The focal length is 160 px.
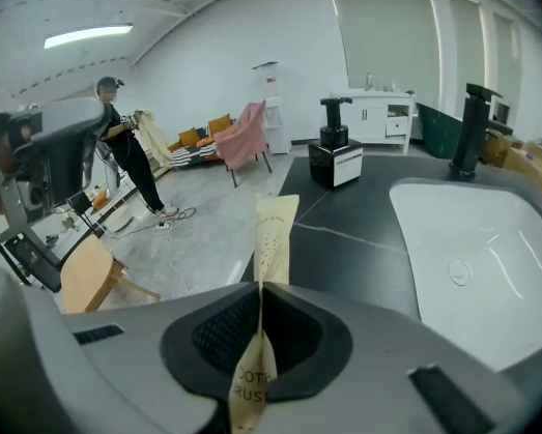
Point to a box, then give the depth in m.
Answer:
(333,155), 0.220 m

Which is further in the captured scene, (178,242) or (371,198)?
(178,242)

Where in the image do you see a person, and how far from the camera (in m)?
(130, 155), 1.122 m

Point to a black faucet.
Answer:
[467,129]

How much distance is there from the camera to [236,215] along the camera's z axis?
1.511 meters

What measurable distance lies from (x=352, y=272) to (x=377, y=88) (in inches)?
108.44

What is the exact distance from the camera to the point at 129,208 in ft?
6.316

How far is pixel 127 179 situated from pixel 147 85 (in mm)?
2270

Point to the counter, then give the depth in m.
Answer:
[364,222], 0.206 m

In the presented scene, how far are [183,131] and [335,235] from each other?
3.932 metres

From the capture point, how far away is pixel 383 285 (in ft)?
0.468

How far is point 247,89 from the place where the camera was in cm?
207.8

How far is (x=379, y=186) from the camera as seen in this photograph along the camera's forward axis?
0.248 metres

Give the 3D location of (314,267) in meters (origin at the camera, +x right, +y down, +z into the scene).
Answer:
(0.050, 0.059, 0.176)

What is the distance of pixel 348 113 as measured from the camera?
160.6cm

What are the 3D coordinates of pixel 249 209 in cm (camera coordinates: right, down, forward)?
(-21.7, -7.2, 154.7)

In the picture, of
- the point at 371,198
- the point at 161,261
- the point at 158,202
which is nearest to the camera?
the point at 371,198

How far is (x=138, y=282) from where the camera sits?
1120 millimetres

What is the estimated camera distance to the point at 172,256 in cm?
128.6

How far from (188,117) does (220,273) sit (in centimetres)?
328.2

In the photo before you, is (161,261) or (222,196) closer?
(161,261)

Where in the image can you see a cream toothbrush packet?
(275, 237)
